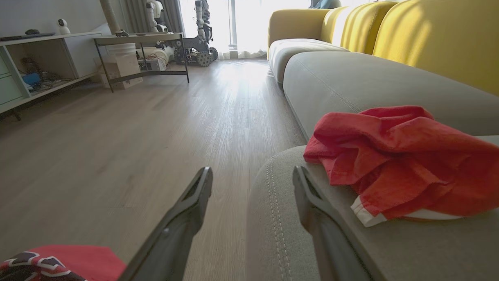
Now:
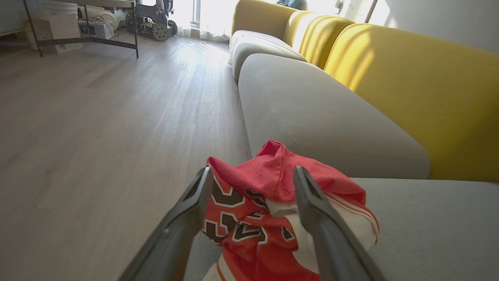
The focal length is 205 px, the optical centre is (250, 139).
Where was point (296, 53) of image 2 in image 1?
[338, 47]
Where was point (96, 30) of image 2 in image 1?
[152, 65]
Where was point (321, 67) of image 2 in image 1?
[370, 53]
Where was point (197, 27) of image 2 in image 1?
[235, 48]
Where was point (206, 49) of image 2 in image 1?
[246, 66]
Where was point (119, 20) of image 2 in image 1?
[169, 55]
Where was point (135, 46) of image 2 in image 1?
[185, 72]
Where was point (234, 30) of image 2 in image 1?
[270, 42]
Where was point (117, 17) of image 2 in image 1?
[167, 53]
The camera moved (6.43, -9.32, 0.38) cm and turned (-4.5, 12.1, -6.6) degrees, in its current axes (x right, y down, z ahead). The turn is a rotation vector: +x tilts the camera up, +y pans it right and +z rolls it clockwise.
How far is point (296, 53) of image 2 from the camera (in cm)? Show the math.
In image 1: (338, 47)
Lens distortion: small
With the camera's turn undone = (338, 47) rotated by (4.5, -12.1, 6.6) degrees = (303, 42)
Shift in y = 42 − 53 = -11 px
Pixels from centre = 42 − 139 = -97 px
Depth = (focal length × move down − pixels from centre × move ahead) / shift = (205 × (-9.32) − (-97) × 0.38) / (-11) = (-1910.6 − (-36.86)) / (-11) = -1873.74 / (-11) = 170.3 cm
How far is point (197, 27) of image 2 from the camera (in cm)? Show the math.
In image 1: (235, 48)
Lens distortion: small
With the camera's turn undone = (235, 48) rotated by (4.5, -12.1, 6.6) degrees = (201, 21)
Shift in y = 21 − 27 = -6 px, too small to triangulate
Depth by eye ≈ 339.9 cm
